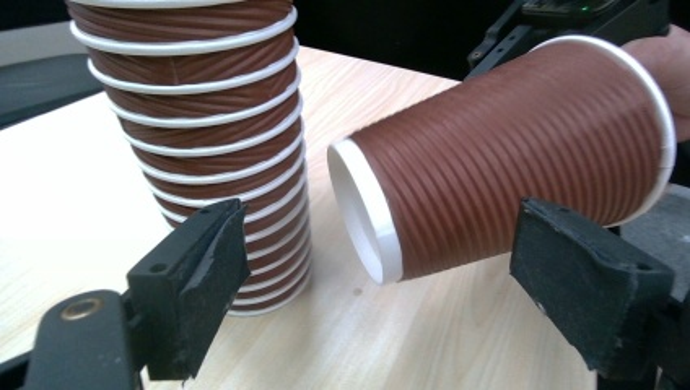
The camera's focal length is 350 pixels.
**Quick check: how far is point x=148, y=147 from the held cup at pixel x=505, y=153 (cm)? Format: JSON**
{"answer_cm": 14}

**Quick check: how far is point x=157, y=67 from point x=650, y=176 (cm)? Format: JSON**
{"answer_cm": 18}

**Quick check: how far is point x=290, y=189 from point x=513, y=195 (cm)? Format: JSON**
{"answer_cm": 11}

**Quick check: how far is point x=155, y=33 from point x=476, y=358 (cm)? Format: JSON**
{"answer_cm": 23}

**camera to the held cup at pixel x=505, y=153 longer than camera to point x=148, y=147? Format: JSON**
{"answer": false}

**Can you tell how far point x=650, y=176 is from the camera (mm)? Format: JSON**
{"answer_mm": 131}

